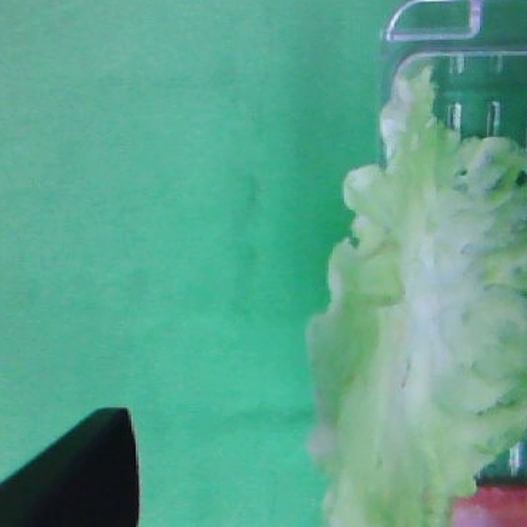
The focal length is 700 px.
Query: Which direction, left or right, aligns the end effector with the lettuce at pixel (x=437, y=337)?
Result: Right.
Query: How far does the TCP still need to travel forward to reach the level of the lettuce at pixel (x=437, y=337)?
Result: 71 mm.
